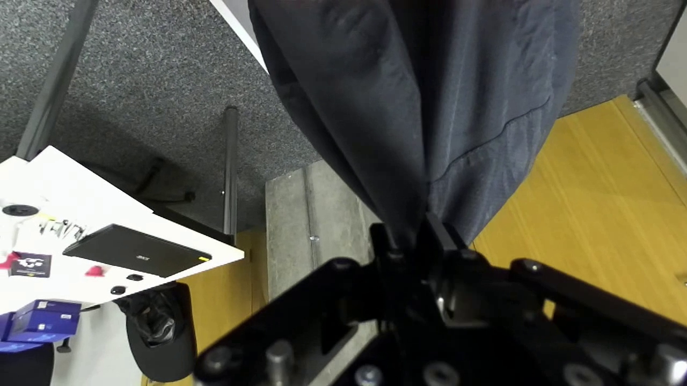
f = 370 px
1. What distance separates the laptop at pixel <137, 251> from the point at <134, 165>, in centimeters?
Just about 97.7 centimeters.
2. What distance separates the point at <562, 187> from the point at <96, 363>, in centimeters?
Just about 367.3 centimeters.
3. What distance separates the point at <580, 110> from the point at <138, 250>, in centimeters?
Just about 228.0 centimeters.
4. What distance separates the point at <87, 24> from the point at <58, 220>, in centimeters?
Just about 59.9 centimeters.
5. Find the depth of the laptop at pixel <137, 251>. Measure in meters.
Close to 1.163 meters.
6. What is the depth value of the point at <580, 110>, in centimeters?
Maybe 206.5 centimeters.
